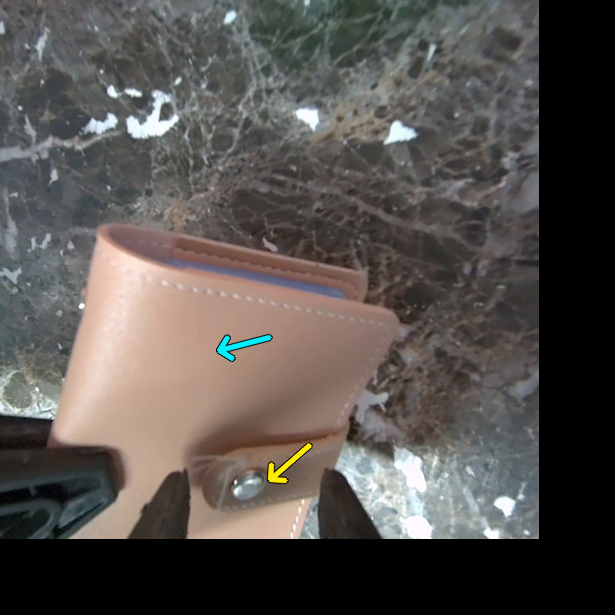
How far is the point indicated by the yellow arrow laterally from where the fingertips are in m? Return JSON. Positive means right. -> {"right_m": 0.005}
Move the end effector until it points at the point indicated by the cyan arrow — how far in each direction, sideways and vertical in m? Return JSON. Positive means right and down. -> {"right_m": -0.008, "down_m": -0.036}
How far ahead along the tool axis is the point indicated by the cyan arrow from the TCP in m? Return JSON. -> {"answer_m": 0.006}
